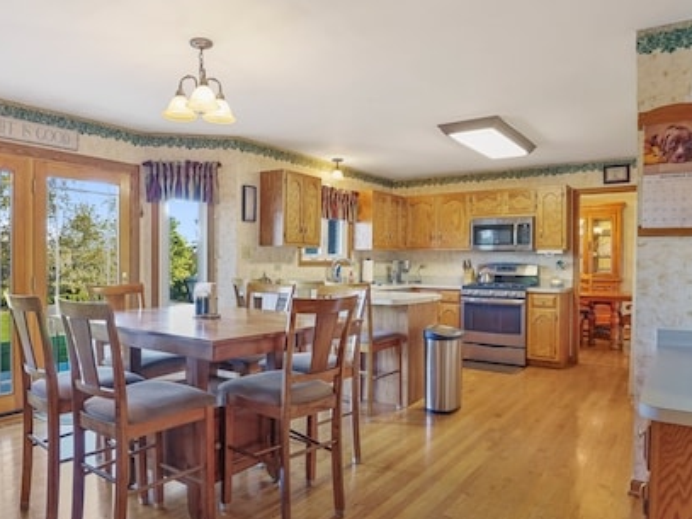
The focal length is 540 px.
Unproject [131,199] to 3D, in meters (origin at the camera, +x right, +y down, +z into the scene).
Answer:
(-1.90, -0.53, 4.69)

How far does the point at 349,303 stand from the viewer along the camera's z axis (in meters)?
2.40

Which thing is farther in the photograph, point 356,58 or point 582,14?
point 356,58

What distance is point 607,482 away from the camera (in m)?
2.95

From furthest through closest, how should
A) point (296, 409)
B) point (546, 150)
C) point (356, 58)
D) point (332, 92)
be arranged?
point (546, 150) > point (332, 92) > point (356, 58) > point (296, 409)

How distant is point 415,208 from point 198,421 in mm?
5404

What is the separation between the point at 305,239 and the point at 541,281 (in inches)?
119

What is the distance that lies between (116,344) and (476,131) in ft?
11.5

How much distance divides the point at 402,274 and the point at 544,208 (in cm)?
209

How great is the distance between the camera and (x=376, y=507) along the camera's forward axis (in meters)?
2.59

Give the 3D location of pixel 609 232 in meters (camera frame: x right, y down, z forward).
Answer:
(3.77, -0.39, 8.09)

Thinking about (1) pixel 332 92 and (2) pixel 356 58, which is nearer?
(2) pixel 356 58

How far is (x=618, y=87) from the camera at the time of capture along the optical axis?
12.2 feet

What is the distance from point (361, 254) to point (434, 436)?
367cm

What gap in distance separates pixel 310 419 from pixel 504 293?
3865 millimetres

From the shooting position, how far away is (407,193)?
299 inches

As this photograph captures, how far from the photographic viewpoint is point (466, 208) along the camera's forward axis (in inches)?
272

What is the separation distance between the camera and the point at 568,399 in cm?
469

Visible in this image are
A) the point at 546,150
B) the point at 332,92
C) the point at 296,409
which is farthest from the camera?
the point at 546,150

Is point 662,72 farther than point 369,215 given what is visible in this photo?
No

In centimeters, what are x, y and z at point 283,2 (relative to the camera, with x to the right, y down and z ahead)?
(-29, -115, 244)

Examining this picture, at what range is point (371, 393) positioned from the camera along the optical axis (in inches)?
167

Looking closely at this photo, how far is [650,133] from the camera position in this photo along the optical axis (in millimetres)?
2705
